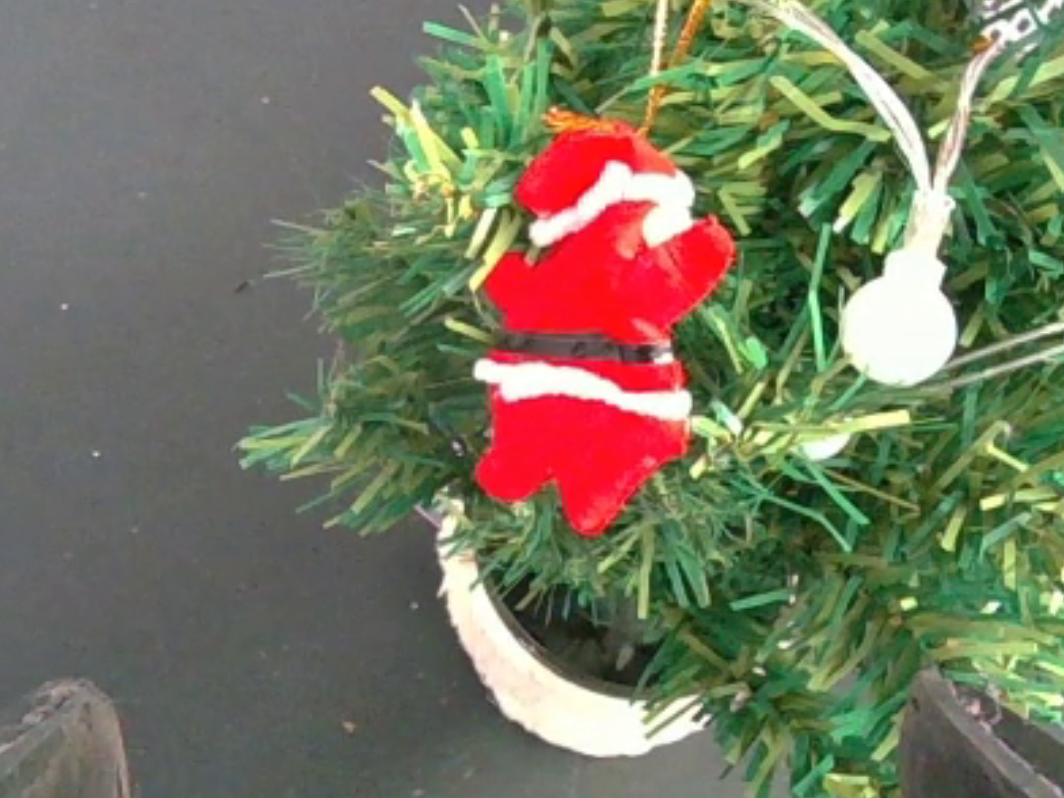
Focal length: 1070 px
Input: In the real world, how wide is the white ball at pixel (897, 327) in inches?
Output: 0.6
Input: Estimate the true distance between the red Santa at pixel (590, 400) and the white ball at pixel (897, 327). (in inches)
Output: 1.7
Input: Estimate the camera's range to the red Santa. (in inches)
Output: 5.8
Input: What's the camera depth reading for the white ball at pixel (897, 327) in inches?
Output: 5.7
